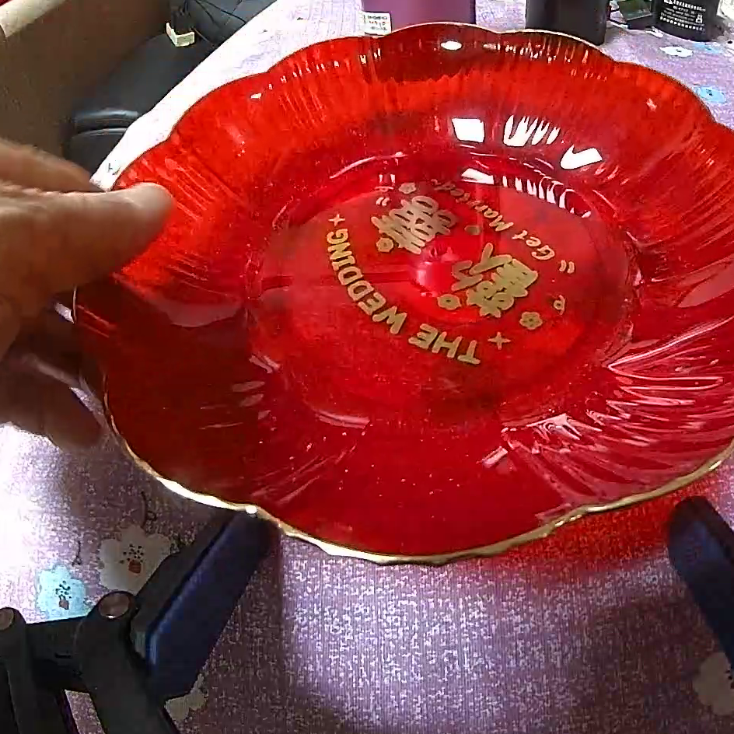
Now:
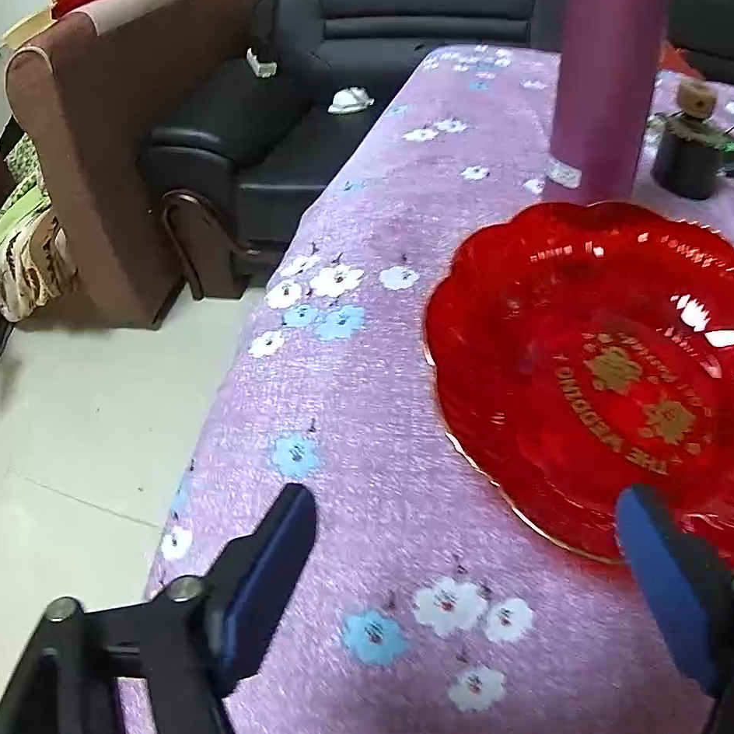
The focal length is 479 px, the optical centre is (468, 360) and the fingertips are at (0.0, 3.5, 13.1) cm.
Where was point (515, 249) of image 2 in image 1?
[267, 97]
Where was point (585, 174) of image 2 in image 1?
[395, 16]
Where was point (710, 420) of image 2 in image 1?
[566, 276]
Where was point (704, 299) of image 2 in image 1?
[551, 114]
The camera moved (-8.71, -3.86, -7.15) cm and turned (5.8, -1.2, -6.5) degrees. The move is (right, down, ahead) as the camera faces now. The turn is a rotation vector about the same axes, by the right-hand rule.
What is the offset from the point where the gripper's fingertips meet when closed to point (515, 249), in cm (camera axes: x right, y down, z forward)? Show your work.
Same point in image 1: (267, 97)
Lens distortion: too large to triangulate
Estimated depth ≈ 23.5 cm
Right of the camera = (x − centre x) × depth ÷ focal length = (515 − 468) × 23.5 ÷ 479 = 2.3 cm
Down from the camera = (y − centre y) × depth ÷ focal length = (249 − 360) × 23.5 ÷ 479 = -5.4 cm
From the fingertips = (right, down, depth) − fingertips = (2.3, -5.4, 23.5) − (0.0, 3.5, 13.1) = (2.3, -8.9, 10.4) cm
Would closing now pinch that exact spot? no
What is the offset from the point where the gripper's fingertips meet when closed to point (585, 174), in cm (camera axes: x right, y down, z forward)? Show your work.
Same point in image 1: (395, 16)
Lens distortion: too large to triangulate
Estimated depth ≈ 28.3 cm
Right of the camera ≈ 7.5 cm
Down from the camera ≈ -11.9 cm
From the fingertips = (right, down, depth) − fingertips = (7.5, -11.9, 28.3) − (0.0, 3.5, 13.1) = (7.5, -15.4, 15.2) cm
Would closing now pinch that exact spot? no
